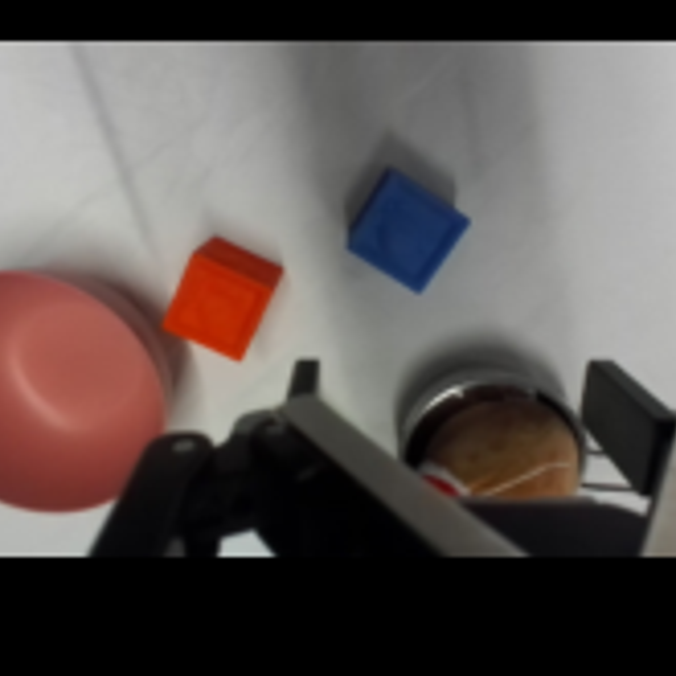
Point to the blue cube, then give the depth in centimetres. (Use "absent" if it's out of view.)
(407, 227), 29.1 centimetres
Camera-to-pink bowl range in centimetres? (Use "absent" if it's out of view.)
38.7
